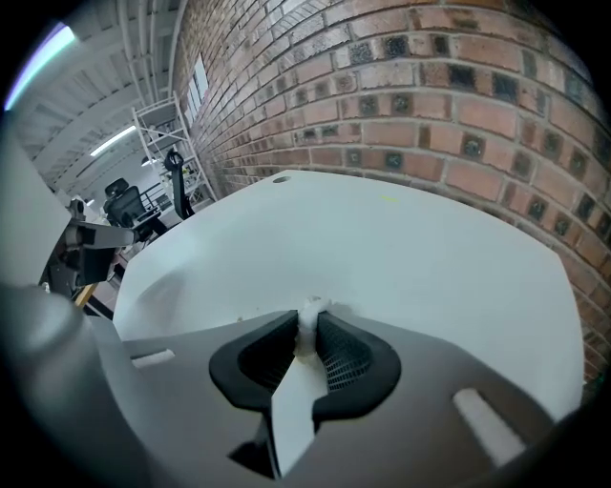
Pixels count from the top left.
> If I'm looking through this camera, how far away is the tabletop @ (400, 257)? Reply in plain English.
The camera sees the tabletop @ (400, 257) at a depth of 5.4 inches.
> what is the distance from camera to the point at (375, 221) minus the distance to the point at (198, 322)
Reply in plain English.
The point at (375, 221) is more remote from the camera than the point at (198, 322) by 3.0 inches.
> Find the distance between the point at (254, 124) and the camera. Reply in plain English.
The point at (254, 124) has a depth from the camera of 19.5 inches.
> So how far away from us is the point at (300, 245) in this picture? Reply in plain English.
From the lens, the point at (300, 245) is about 7.0 inches away.
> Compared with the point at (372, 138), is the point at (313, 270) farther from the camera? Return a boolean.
False
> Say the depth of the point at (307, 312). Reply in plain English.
The camera is separated from the point at (307, 312) by 4.1 inches.
